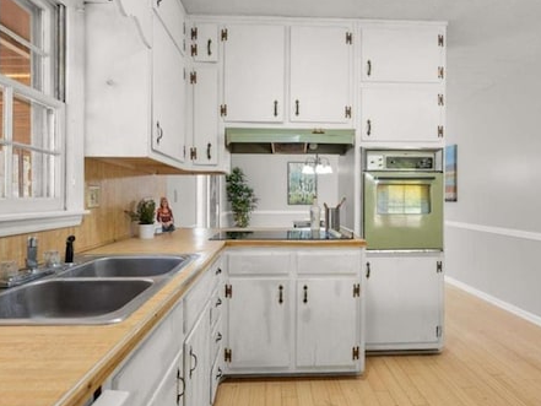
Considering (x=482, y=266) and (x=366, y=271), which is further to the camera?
(x=482, y=266)

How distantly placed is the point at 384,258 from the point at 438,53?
161 cm

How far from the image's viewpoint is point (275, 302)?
102 inches

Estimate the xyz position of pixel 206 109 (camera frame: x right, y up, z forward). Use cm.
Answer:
(-47, 69, 304)

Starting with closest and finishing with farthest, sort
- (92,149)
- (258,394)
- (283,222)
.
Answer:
(92,149) → (258,394) → (283,222)

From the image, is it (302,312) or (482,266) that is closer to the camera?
(302,312)

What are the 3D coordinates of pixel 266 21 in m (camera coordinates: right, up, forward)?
(-0.02, 1.35, 3.01)

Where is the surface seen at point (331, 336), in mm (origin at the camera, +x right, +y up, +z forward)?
(400, -863, 2611)

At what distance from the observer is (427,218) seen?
296 centimetres

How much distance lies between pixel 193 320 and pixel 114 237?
1.11 m

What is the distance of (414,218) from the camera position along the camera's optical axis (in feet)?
9.72

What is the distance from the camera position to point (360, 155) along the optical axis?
3018 millimetres

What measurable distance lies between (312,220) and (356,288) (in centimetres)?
69

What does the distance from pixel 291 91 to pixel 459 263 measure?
3506 mm

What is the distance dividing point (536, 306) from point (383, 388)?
2.18m

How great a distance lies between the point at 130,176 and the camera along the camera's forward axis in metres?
2.79

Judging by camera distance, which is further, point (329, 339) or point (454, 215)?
point (454, 215)

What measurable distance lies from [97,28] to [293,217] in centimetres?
482

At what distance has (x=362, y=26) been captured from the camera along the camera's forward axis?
3005 millimetres

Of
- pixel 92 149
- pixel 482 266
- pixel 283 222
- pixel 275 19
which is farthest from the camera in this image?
pixel 283 222

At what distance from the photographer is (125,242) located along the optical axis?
8.22 ft

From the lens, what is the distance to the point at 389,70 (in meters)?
3.00

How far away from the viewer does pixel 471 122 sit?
16.1ft
